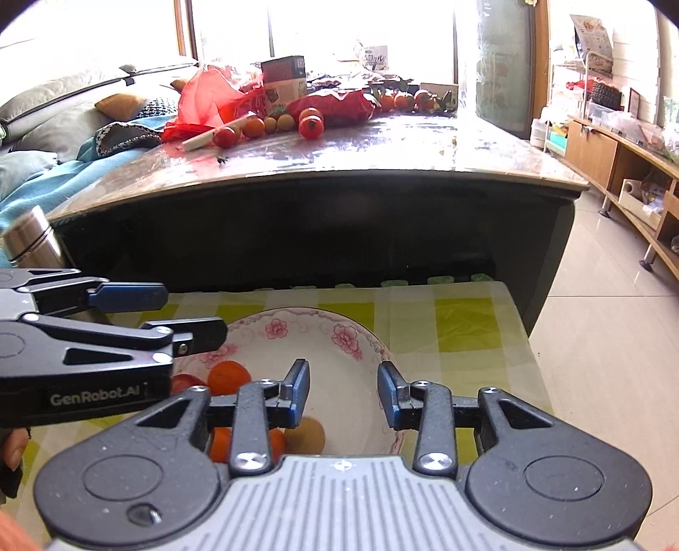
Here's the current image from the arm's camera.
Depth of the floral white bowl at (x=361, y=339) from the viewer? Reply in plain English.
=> In this image, the depth of the floral white bowl at (x=361, y=339) is roughly 23.0 centimetres.
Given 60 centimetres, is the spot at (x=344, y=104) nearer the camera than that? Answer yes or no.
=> Yes
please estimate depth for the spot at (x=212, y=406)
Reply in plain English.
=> The z-distance from the camera to the spot at (x=212, y=406) is 8.5 centimetres.
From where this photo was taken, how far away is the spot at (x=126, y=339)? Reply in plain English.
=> The estimated depth of the spot at (x=126, y=339) from the camera is 10.1 centimetres.
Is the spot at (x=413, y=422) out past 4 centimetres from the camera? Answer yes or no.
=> Yes
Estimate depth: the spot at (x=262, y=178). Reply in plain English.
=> From where the picture was taken, the spot at (x=262, y=178) is about 23.3 centimetres away.
